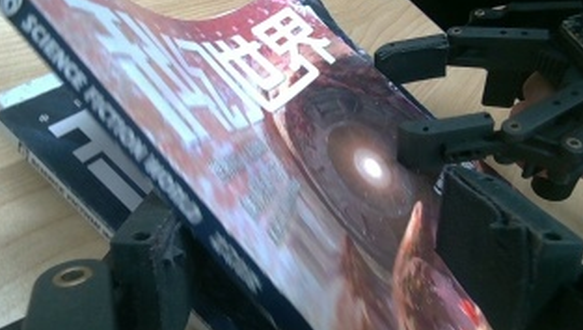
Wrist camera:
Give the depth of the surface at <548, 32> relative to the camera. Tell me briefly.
From the viewpoint of this photo, the surface at <548, 32> is 8.3 inches away.
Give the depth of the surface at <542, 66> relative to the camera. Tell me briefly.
From the viewpoint of this photo, the surface at <542, 66> is 8.2 inches away.
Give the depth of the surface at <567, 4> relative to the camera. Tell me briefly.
From the viewpoint of this photo, the surface at <567, 4> is 8.5 inches away.
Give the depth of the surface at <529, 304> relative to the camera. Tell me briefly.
From the viewpoint of this photo, the surface at <529, 304> is 2.8 inches away.
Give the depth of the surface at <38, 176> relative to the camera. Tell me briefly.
From the viewpoint of this photo, the surface at <38, 176> is 5.8 inches away.
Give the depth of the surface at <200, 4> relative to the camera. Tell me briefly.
From the viewpoint of this photo, the surface at <200, 4> is 9.8 inches away.
